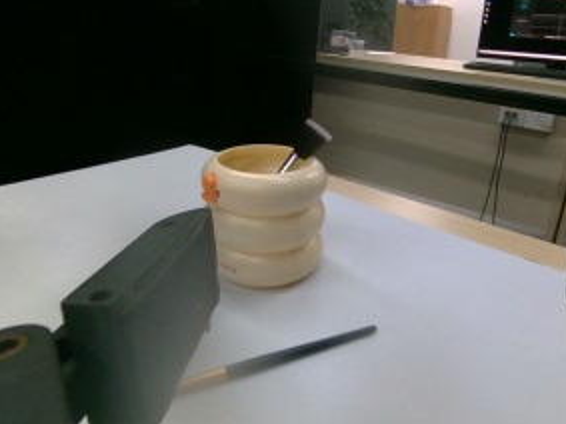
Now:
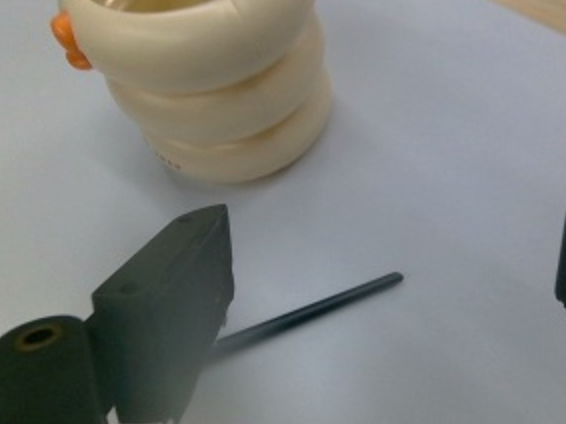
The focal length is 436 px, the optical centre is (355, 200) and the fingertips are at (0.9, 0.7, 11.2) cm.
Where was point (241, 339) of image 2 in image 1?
[245, 366]
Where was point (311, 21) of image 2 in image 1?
[320, 202]
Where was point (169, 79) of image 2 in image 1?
[247, 205]
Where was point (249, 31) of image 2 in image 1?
[294, 189]
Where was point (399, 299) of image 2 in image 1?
[373, 340]
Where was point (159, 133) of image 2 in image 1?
[229, 244]
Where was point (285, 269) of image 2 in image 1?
[294, 329]
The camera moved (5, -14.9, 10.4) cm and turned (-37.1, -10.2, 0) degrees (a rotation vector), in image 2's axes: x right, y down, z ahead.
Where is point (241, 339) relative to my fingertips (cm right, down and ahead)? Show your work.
Match in image 1: (245, 366)
Lens distortion: small
Corrected for the turn = (245, 366) rotated by (37.1, 10.2, 0) degrees = (329, 72)
Parallax in y = 72 - 339 = -267 px
Pixels from centre = 72 - 200 = -128 px
Depth = (focal length · move down - pixels from centre · move ahead) / parallax = (436 · (-14.9) - (-128) · 10.4) / (-267) = (-6496.4 - (-1331.2)) / (-267) = -5165.2 / (-267) = 19.3 cm
Right of the camera = (x - centre x) · depth / focal length = (241 - 355) · 19.3 / 436 = -5.0 cm
Down from the camera = (y - centre y) · depth / focal length = (339 - 200) · 19.3 / 436 = 6.2 cm
Offset = (right, down, depth) - fingertips = (-5.0, 6.2, 19.3) - (0.9, 0.7, 11.2) = (-5.9, 5.5, 8.1) cm
Would the fingertips close on that exact spot? no
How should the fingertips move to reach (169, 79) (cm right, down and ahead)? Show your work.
Match in image 1: (247, 205)
Lens distortion: small
Corrected for the turn = (247, 205) rotated by (37.1, 10.2, 0) degrees = (314, -117)
Parallax in y = -117 - 79 = -196 px
Pixels from centre = -117 - 200 = -317 px
Depth = (focal length · move down - pixels from centre · move ahead) / parallax = (436 · (-14.9) - (-317) · 10.4) / (-196) = (-6496.4 - (-3296.8)) / (-196) = -3199.6 / (-196) = 16.3 cm
Right of the camera = (x - centre x) · depth / focal length = (169 - 355) · 16.3 / 436 = -7.0 cm
Down from the camera = (y - centre y) · depth / focal length = (79 - 200) · 16.3 / 436 = -4.5 cm
Offset = (right, down, depth) - fingertips = (-7.0, -4.5, 16.3) - (0.9, 0.7, 11.2) = (-7.9, -5.2, 5.1) cm
Would the fingertips close on that exact spot? no
